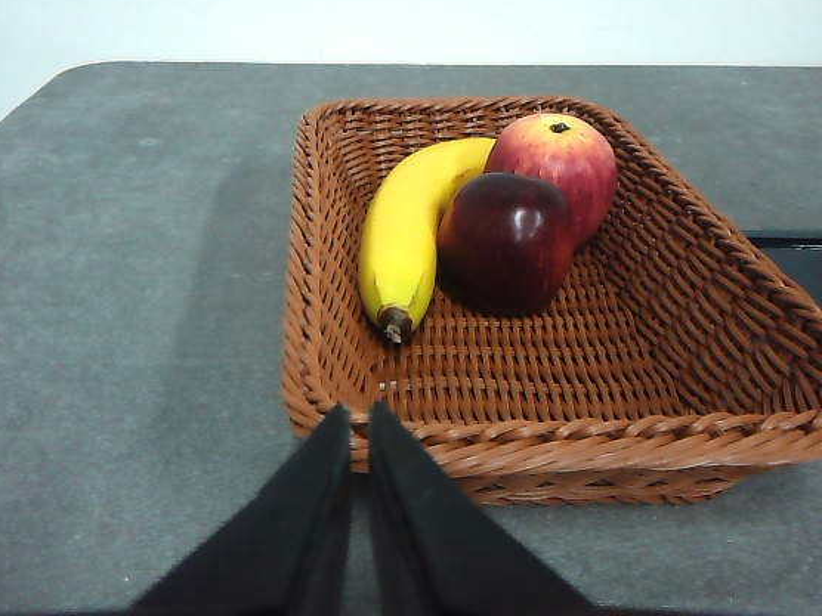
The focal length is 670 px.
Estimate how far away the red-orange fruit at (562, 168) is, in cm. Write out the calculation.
True span ≈ 6.8 cm
Opposite edges: (510, 124), (609, 208)
Span in pixels = sqrt((609 - 510)^2 + (208 - 124)^2) = 130 px
Depth = focal length * true span / span in pixels = 670 * 6.8 / 130 = 35.0 cm
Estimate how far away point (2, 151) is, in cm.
51.1
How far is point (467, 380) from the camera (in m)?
0.29
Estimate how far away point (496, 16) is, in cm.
69.8
